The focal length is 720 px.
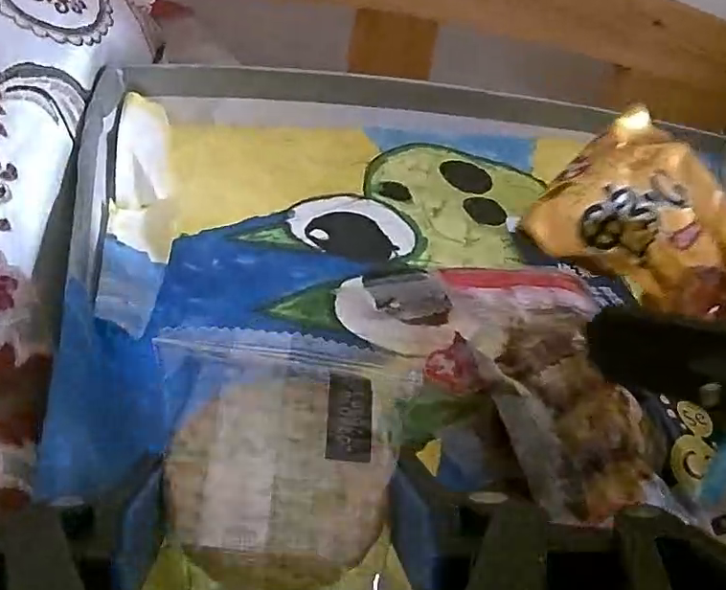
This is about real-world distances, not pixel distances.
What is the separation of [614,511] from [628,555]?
0.324 ft

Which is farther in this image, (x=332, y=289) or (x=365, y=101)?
(x=365, y=101)

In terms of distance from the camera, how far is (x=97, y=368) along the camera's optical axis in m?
0.17

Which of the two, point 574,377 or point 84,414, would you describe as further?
point 574,377

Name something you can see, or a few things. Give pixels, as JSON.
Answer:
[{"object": "clear wrapper", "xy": [281, 486]}]

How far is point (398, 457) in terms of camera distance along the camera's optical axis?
0.461 ft

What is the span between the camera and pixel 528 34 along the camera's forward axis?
412 millimetres

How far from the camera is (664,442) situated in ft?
0.71

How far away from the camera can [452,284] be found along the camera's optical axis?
255 millimetres

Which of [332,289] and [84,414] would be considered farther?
[332,289]

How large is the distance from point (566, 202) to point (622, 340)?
0.04m

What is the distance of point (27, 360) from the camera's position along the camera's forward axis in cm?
16.6

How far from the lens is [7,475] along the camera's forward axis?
147 millimetres

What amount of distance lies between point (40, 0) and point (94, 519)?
222mm

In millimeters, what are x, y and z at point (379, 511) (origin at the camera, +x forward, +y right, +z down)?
(134, 4, 42)

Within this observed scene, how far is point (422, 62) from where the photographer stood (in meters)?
0.41

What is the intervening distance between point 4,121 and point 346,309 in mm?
130

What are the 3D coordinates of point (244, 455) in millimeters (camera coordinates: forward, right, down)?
(137, -23, 32)
